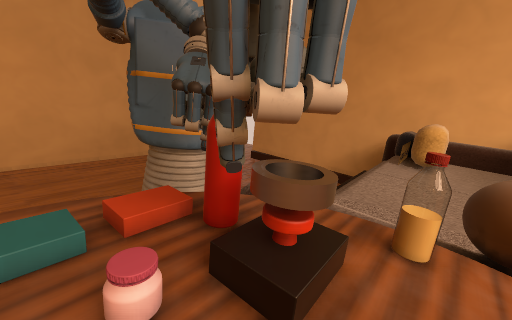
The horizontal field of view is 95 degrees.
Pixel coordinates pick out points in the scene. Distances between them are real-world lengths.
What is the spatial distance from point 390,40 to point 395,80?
47.0 cm

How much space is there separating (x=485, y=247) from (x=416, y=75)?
2846 millimetres

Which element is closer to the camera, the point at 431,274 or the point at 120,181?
the point at 431,274

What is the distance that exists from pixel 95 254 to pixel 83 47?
3453mm

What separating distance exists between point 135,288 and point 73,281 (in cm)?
11.8

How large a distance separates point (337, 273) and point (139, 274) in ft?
0.87

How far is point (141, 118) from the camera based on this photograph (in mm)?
1011

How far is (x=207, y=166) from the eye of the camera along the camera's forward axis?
41.0 centimetres

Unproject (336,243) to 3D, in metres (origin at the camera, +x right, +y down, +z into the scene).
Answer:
(0.113, 0.117, 0.329)

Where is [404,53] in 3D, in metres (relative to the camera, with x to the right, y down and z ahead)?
(1.706, -1.223, 2.689)

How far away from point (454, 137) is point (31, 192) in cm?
422.7

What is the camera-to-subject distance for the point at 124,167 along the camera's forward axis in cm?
305.9

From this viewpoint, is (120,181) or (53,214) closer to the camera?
(53,214)

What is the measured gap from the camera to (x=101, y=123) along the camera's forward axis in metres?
3.16

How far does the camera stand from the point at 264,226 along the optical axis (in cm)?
35.4

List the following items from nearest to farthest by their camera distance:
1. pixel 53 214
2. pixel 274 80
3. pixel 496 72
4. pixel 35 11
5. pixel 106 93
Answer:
1. pixel 274 80
2. pixel 53 214
3. pixel 496 72
4. pixel 35 11
5. pixel 106 93

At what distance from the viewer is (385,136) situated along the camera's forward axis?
9.582 ft

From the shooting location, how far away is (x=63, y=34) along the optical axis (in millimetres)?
2666

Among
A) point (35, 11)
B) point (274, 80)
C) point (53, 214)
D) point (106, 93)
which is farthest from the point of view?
point (106, 93)

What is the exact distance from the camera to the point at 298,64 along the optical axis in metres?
0.14

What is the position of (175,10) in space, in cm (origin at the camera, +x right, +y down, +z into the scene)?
(-20.5, -38.1, 59.7)

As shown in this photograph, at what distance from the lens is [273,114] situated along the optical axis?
0.14m

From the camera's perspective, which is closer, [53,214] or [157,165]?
[53,214]
